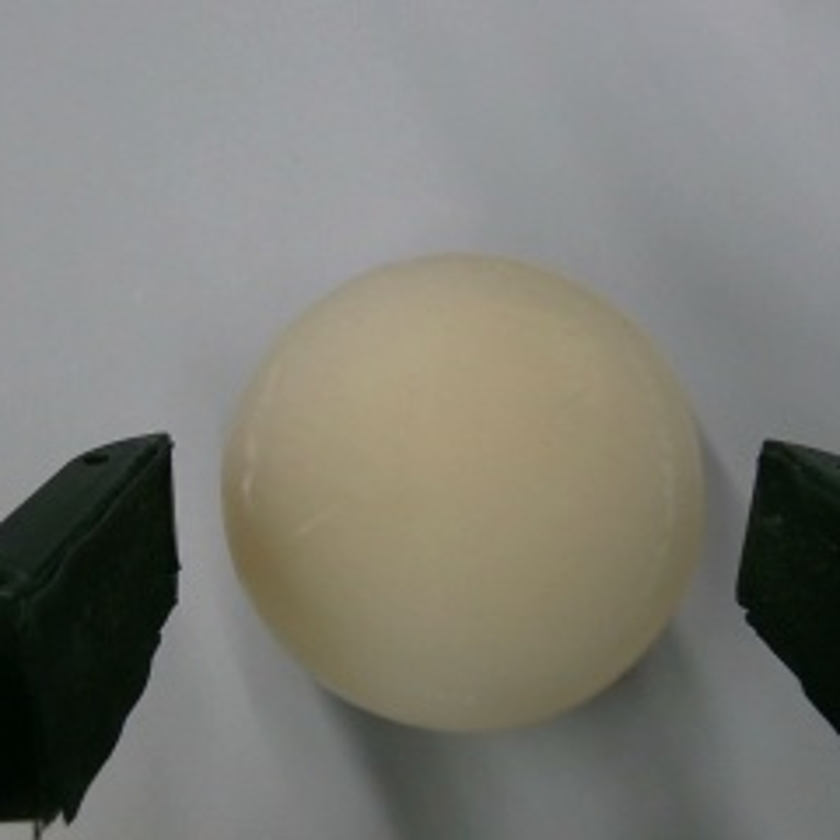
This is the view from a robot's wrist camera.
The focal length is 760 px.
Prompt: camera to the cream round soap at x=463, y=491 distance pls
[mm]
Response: 100mm

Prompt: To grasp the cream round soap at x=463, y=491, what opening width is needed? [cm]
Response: 6.4cm

